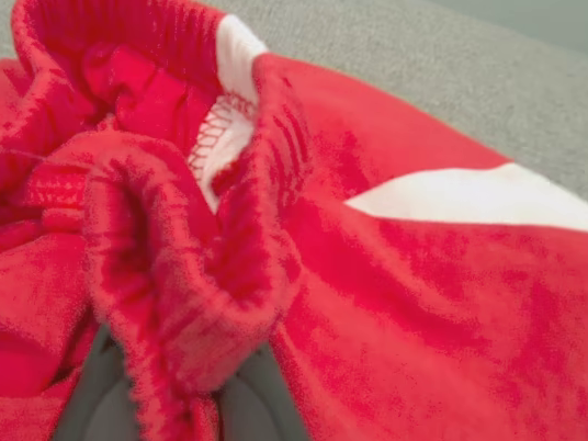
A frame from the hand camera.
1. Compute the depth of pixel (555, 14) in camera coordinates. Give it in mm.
Depth: 543 millimeters.
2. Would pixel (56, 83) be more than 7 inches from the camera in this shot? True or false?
false
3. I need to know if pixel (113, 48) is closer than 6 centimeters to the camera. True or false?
false
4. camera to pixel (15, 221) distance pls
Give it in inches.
Maybe 4.5 inches.
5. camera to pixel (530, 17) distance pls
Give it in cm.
54.9 centimeters from the camera.
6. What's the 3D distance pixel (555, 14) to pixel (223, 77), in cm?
They're about 50.3 centimeters apart.
